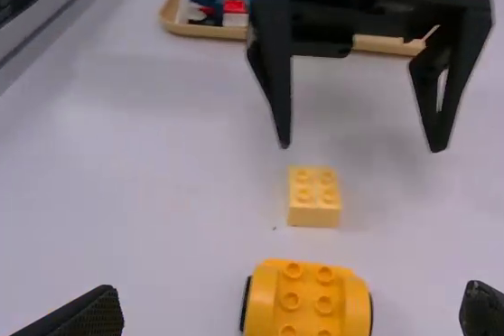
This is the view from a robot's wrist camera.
I need the approach-axis distance from the fingertips to the yellow block seen at (315, 205). Answer in a sentence.

The forward distance from the fingertips along the tool axis to the yellow block seen at (315, 205) is 0.115 m.

Does the yellow block seen at (315, 205) lie on the left-hand or right-hand side of the gripper? Answer in a sentence.

From the hand's current position, the yellow block seen at (315, 205) is to the right.

